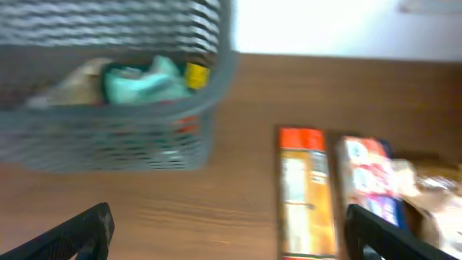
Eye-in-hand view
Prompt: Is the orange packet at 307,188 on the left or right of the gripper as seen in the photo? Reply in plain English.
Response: Looks like right.

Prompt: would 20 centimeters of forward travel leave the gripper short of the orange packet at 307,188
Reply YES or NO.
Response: YES.

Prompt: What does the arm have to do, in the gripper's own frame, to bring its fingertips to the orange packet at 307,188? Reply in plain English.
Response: The gripper should go 13.5 centimeters right, 19.3 centimeters down and 25.7 centimeters forward.

